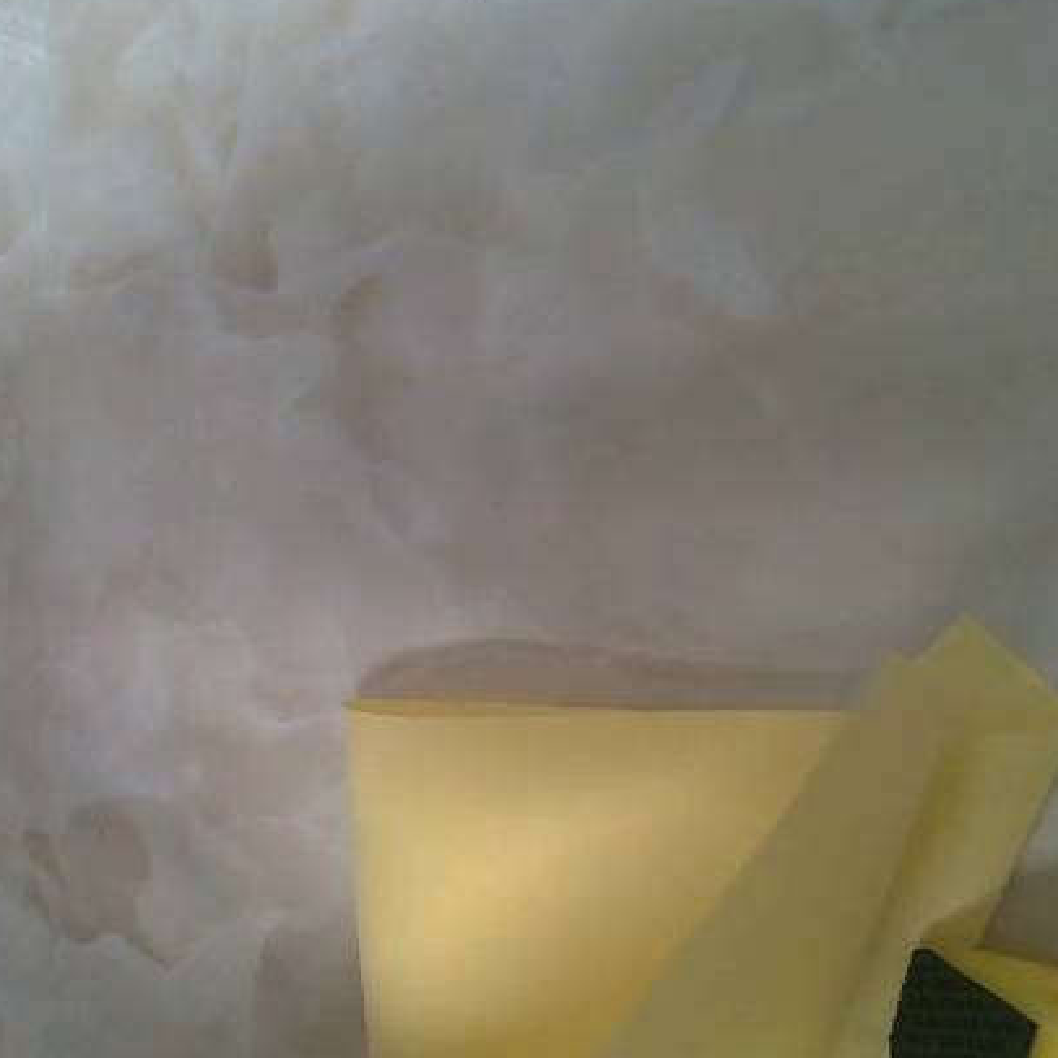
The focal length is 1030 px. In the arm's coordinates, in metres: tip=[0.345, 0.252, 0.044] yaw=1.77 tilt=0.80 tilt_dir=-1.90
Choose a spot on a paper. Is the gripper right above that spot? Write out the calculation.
Paper: pixel (643, 924)
Going straight down, the gripper lands at: (571, 918)
Error right in the image: about 0.008 m
Error up in the image: about 0.001 m
Image right, in the arm's axes = (cos(yaw), sin(yaw)) = (cos(1.77), sin(1.77)) = (-0.198, 0.980)
Image up, in the arm's axes = (-sin(yaw), cos(yaw)) = (-0.980, -0.198)
Move = error right * image right + error up * image up = 0.008 * (-0.198, 0.980) + 0.001 * (-0.980, -0.198) = (-0.003, 0.008) m
Goal = tip + move = (0.345, 0.252) + (-0.003, 0.008) = (0.342, 0.260) m
Length of the move = sqrt((-0.003)^2 + 0.008^2) = 0.009 m
Lined up (within 0.02 m)? 0.009 < 0.02, so yes
